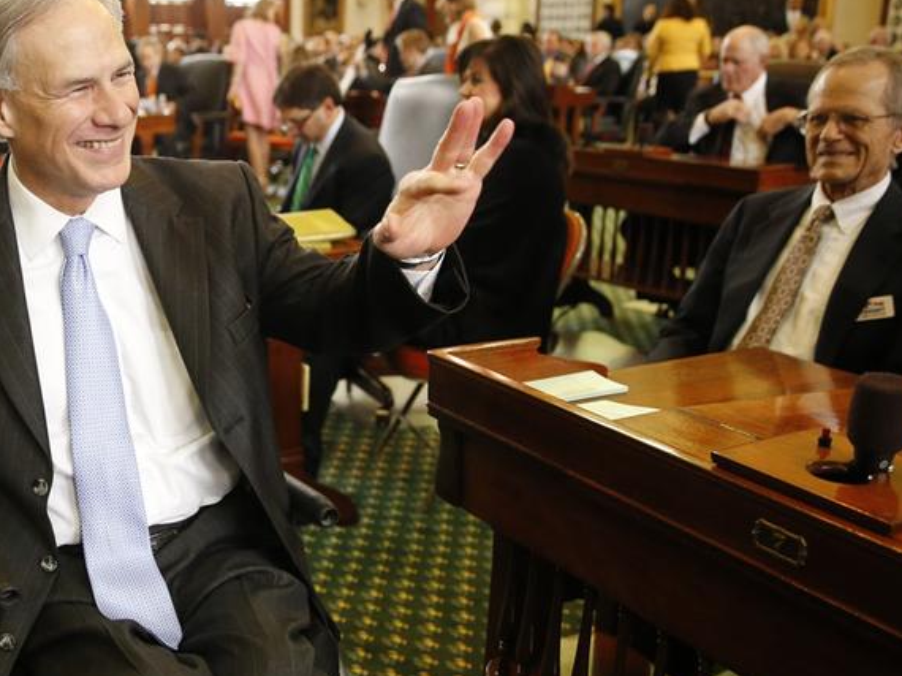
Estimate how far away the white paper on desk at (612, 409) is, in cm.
158.9
